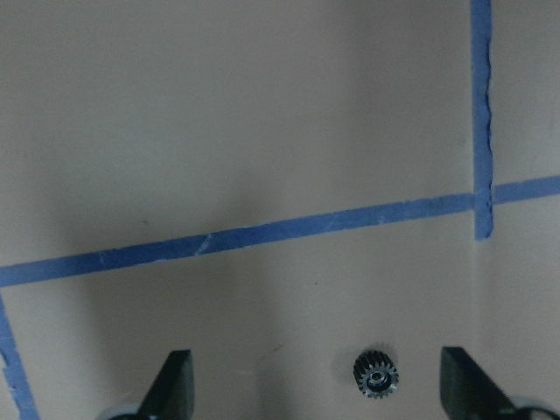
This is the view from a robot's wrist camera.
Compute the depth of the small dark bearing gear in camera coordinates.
216 mm
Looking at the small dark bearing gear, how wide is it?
22 mm
